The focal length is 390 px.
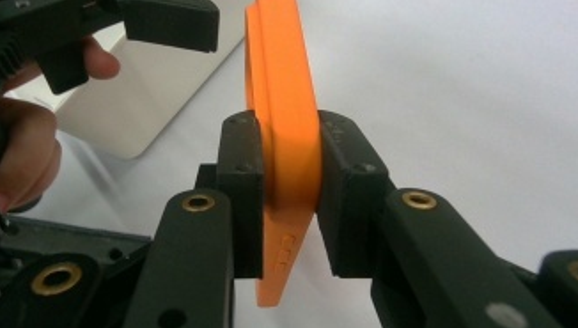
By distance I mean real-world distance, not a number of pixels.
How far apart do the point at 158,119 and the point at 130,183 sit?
0.198ft

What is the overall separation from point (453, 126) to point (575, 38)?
3.61 inches

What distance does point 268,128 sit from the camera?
8.3cm

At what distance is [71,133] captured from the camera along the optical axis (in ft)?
0.859

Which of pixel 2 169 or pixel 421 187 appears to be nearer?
pixel 2 169

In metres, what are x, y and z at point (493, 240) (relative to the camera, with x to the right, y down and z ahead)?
(0.112, 0.042, 0.223)

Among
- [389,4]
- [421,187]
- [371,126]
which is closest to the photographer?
[421,187]

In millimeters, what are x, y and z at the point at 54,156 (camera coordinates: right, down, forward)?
(-122, -4, 191)

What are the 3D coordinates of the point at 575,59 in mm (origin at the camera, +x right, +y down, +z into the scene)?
(174, -64, 246)

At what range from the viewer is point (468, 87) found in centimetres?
25.9

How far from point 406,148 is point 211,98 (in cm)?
16.3

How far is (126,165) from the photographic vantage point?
325 mm

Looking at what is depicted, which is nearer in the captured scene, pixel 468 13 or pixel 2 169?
pixel 2 169

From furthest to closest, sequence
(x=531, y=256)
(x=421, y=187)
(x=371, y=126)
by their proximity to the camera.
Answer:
(x=371, y=126) → (x=421, y=187) → (x=531, y=256)

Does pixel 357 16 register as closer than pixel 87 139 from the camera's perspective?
No

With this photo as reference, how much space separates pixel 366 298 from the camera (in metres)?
0.231

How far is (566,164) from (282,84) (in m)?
0.210

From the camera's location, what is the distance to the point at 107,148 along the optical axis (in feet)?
0.960

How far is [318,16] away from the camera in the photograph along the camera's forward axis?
1.053ft

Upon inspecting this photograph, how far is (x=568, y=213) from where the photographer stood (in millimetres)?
217

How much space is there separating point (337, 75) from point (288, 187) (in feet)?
0.744

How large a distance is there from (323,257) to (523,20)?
20.6cm

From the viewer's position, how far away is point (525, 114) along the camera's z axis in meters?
0.243
